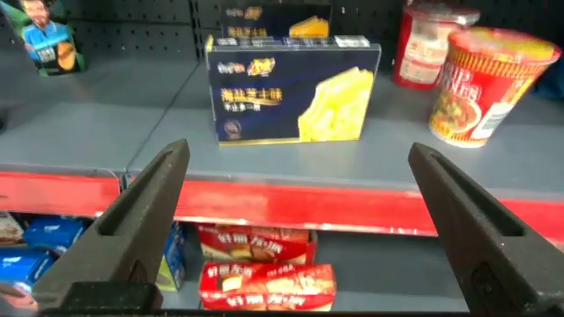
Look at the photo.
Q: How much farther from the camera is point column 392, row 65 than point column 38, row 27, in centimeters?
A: 11.2
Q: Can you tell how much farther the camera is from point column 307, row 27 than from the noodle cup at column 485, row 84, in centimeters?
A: 13.8
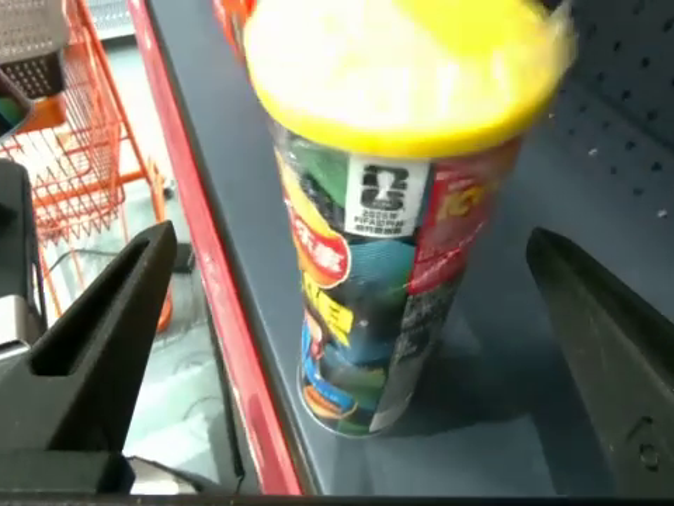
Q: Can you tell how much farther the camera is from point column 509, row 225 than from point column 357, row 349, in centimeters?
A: 19.1
